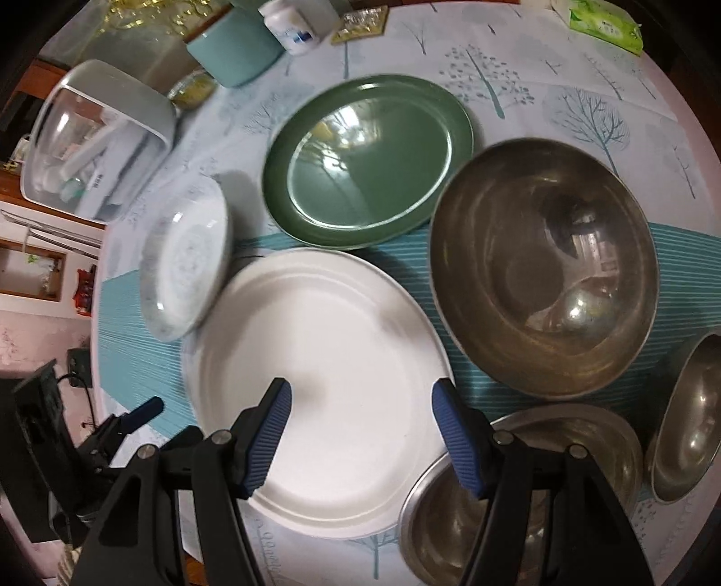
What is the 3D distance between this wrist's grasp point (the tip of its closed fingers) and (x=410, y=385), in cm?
4.8

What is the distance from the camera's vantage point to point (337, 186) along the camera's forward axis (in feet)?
0.675

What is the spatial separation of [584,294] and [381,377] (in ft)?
0.447

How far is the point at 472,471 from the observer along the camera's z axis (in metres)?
0.067

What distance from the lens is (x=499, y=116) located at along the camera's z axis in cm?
16.4

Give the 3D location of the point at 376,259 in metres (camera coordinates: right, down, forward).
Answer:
(0.010, -0.036, 0.191)

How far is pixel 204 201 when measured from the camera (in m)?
0.264

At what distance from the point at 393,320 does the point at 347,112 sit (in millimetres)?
193

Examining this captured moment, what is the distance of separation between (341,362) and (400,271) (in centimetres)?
7.6

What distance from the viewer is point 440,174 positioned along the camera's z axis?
17.0 cm

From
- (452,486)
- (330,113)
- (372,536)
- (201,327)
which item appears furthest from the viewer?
(201,327)

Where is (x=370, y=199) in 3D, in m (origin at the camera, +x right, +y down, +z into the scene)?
(0.006, -0.082, 0.193)

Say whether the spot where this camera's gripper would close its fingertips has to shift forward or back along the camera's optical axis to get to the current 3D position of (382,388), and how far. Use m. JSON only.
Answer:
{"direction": "forward", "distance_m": 0.050}

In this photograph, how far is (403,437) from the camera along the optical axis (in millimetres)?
167

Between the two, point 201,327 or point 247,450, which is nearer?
point 247,450

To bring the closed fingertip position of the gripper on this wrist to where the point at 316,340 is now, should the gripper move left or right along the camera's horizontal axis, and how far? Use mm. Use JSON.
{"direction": "left", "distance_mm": 34}

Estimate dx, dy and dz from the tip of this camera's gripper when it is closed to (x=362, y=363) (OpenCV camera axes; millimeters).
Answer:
(-1, -1, 57)

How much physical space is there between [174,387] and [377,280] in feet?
0.896

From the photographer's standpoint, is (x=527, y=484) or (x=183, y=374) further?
(x=183, y=374)

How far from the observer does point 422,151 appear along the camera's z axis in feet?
0.582

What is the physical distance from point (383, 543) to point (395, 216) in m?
0.259

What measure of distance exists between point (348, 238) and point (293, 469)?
19.2 cm

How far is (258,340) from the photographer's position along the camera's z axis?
220 millimetres

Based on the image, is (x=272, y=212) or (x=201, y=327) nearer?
(x=272, y=212)

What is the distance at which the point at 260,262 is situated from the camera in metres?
0.207

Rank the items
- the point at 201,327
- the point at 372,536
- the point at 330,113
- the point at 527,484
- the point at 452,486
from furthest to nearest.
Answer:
the point at 201,327
the point at 330,113
the point at 372,536
the point at 452,486
the point at 527,484

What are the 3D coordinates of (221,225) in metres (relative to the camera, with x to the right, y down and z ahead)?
(-0.145, -0.088, 0.249)
